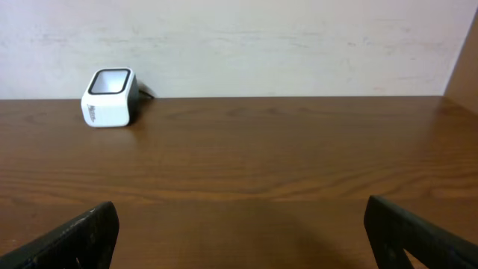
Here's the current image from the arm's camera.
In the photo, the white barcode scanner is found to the left of the gripper.
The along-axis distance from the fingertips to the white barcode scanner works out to 372 mm.
